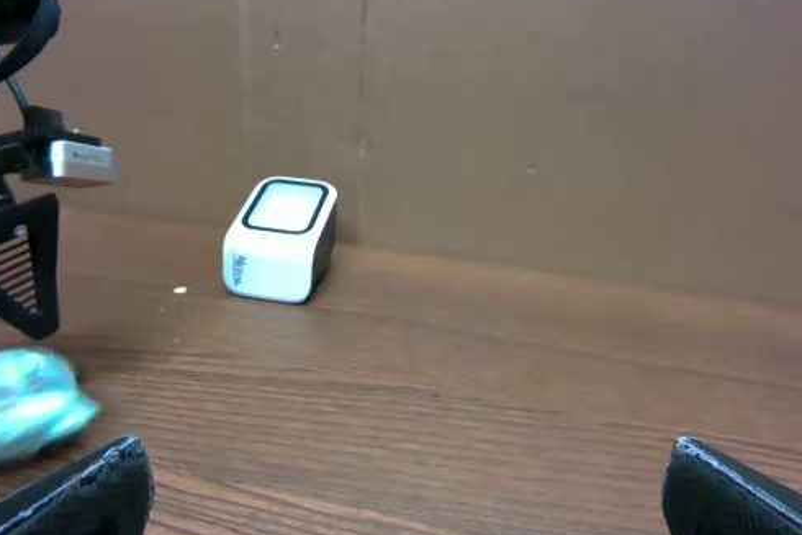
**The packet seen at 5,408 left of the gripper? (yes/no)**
Yes

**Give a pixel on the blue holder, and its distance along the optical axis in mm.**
No blue holder in view

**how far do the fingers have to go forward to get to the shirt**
Not in view

